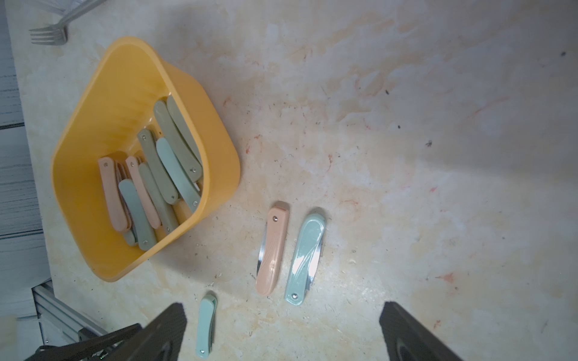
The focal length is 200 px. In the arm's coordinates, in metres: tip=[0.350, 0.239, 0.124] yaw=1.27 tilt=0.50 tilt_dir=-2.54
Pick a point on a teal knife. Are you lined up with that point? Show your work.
Teal knife: pixel (308, 248)
Spot straight below the gripper: (332, 228)
Error right in the image ~ -0.021 m
Error up in the image ~ -0.020 m
Image right, in the arm's axes = (cos(yaw), sin(yaw)) = (cos(1.27), sin(1.27)) = (0.296, 0.955)
Image up, in the arm's axes = (-sin(yaw), cos(yaw)) = (-0.955, 0.296)
Move = error right * image right + error up * image up = -0.021 * (0.296, 0.955) + (-0.020) * (-0.955, 0.296) = (0.013, -0.026) m
Goal = tip + move = (0.350, 0.239) + (0.013, -0.026) = (0.363, 0.213) m
Length of the move = sqrt(0.013**2 + (-0.026)**2) = 0.029 m
Lined up (within 0.02 m)? 0.029 >= 0.02, so no
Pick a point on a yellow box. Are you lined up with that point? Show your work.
Yellow box: pixel (133, 79)
Spot straight below the gripper: (332, 228)
Error right in the image ~ -0.193 m
Error up in the image ~ 0.135 m
Image right, in the arm's axes = (cos(yaw), sin(yaw)) = (cos(1.27), sin(1.27)) = (0.296, 0.955)
Image up, in the arm's axes = (-sin(yaw), cos(yaw)) = (-0.955, 0.296)
Move = error right * image right + error up * image up = -0.193 * (0.296, 0.955) + 0.135 * (-0.955, 0.296) = (-0.186, -0.144) m
Goal = tip + move = (0.350, 0.239) + (-0.186, -0.144) = (0.164, 0.095) m
Length of the move = sqrt((-0.186)**2 + (-0.144)**2) = 0.235 m
Lined up (within 0.02 m)? 0.235 >= 0.02, so no
